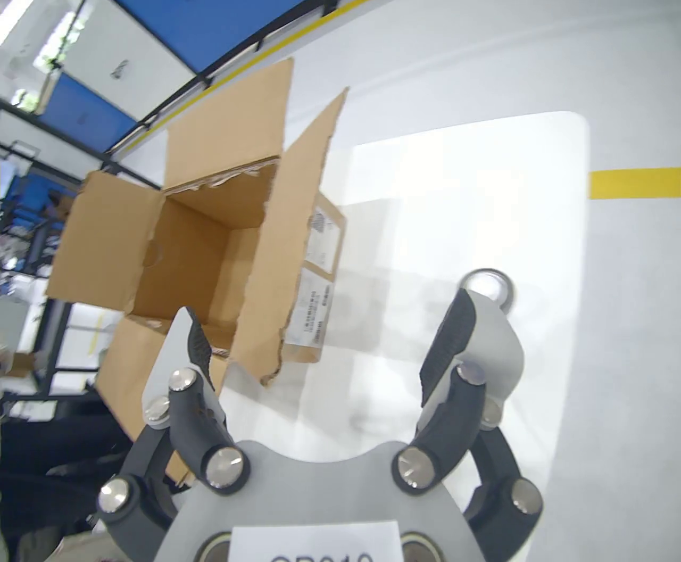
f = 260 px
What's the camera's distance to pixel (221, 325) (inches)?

20.2 in.

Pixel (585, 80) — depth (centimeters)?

84.0 cm.

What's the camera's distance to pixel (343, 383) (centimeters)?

35.6 cm.

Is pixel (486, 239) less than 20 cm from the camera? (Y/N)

N.

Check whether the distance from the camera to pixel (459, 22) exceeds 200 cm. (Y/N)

N.

